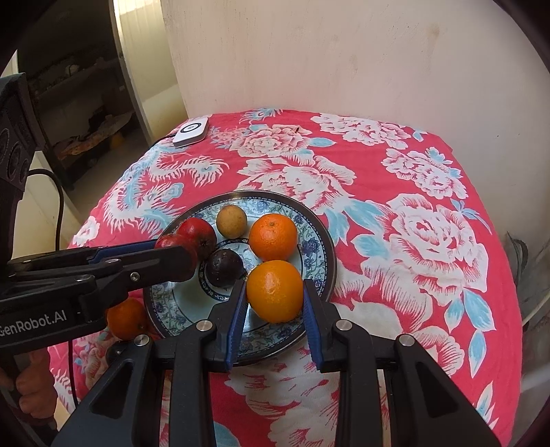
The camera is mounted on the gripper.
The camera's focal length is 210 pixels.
Does the gap between the lens and the point at [278, 61] exceed 160 millimeters?
A: No B: Yes

B: Yes

So which is further, the point at [110, 175] or the point at [381, 75]?
A: the point at [381, 75] B: the point at [110, 175]

B: the point at [110, 175]

Tell me if the point at [345, 212] is beyond 500 millimeters from the camera.
A: Yes B: No

B: No

